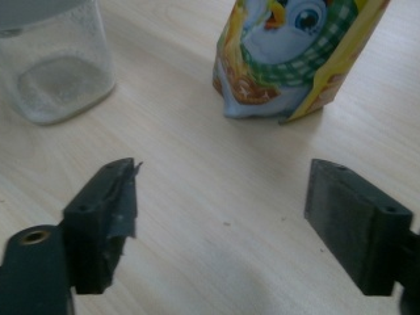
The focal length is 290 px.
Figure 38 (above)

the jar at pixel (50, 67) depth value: 6.3 inches
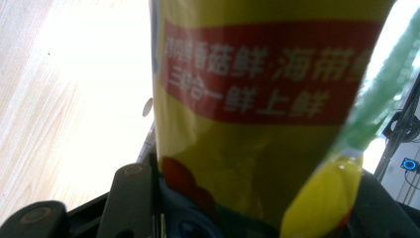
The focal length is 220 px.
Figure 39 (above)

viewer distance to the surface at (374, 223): 2.2 inches
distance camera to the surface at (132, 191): 2.7 inches
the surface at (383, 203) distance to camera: 2.4 inches
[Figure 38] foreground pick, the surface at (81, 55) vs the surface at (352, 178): the surface at (352, 178)
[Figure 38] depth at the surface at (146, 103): 8.1 inches
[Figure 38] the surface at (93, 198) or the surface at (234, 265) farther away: the surface at (234, 265)
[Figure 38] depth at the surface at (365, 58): 10.0 inches
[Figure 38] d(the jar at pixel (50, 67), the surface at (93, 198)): 5.0 inches
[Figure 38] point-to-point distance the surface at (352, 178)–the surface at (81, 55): 6.4 inches
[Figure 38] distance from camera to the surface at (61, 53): 6.3 inches
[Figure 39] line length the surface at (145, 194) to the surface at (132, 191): 0.2 inches
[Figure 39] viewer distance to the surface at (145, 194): 2.6 inches
